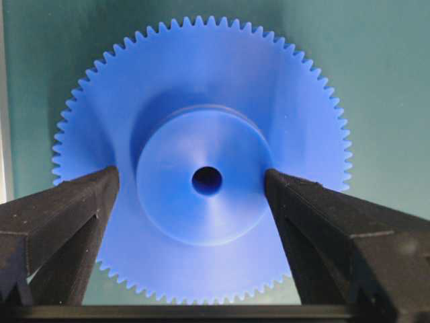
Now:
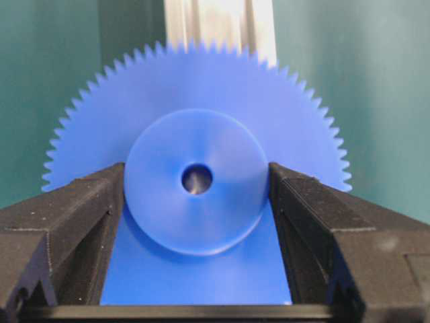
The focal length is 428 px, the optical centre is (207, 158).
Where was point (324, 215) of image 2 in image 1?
on the gripper
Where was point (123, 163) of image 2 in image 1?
moved
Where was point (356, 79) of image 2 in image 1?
out of view
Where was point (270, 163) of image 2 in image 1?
moved
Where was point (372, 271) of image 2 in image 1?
on the gripper
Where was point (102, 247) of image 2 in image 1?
moved
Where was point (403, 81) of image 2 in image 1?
out of view
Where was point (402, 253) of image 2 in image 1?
on the gripper
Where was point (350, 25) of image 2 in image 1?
out of view
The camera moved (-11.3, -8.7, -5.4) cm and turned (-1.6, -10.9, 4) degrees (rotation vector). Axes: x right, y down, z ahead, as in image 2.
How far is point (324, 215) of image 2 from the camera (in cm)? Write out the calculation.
Match in image 1: it moves with the camera, so can't triangulate
Estimated depth ≈ 9.9 cm
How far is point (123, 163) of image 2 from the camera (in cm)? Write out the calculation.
Match in image 1: it moved, so can't triangulate
Estimated depth ≈ 15.2 cm
